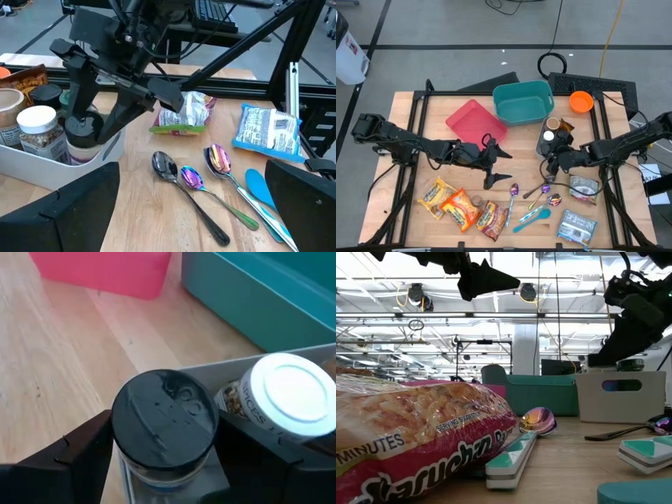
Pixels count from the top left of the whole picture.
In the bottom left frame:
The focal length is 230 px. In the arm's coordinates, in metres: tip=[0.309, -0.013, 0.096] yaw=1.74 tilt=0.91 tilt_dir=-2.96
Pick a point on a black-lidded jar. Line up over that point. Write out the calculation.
Black-lidded jar: at (164, 426)
Spot straight below the gripper: (161, 417)
Gap right in the picture: about -0.001 m
Gap up in the picture: about -0.012 m
Picture right, in the arm's axes = (cos(yaw), sin(yaw)) = (cos(1.74), sin(1.74)) = (-0.168, 0.986)
Picture up, in the arm's axes = (-sin(yaw), cos(yaw)) = (-0.986, -0.168)
Move = gap right * picture right + gap up * picture up = -0.001 * (-0.168, 0.986) + (-0.012) * (-0.986, -0.168) = (0.012, 0.001) m
Goal = tip + move = (0.309, -0.013) + (0.012, 0.001) = (0.321, -0.012) m
Distance to move = sqrt(0.012^2 + 0.001^2) = 0.012 m
Lined up before the move (within 0.02 m)? 0.012 < 0.02, so yes
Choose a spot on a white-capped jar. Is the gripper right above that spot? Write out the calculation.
White-capped jar: at (293, 395)
Spot straight below the gripper: (161, 417)
Gap right in the picture: about 0.063 m
Gap up in the picture: about 0.007 m
Picture right, in the arm's axes = (cos(yaw), sin(yaw)) = (cos(1.74), sin(1.74)) = (-0.168, 0.986)
Picture up, in the arm's axes = (-sin(yaw), cos(yaw)) = (-0.986, -0.168)
Move = gap right * picture right + gap up * picture up = 0.063 * (-0.168, 0.986) + 0.007 * (-0.986, -0.168) = (-0.017, 0.061) m
Goal = tip + move = (0.309, -0.013) + (-0.017, 0.061) = (0.292, 0.048) m
Distance to move = sqrt((-0.017)^2 + 0.061^2) = 0.063 m
Lined up (within 0.02 m)? 0.063 >= 0.02, so no
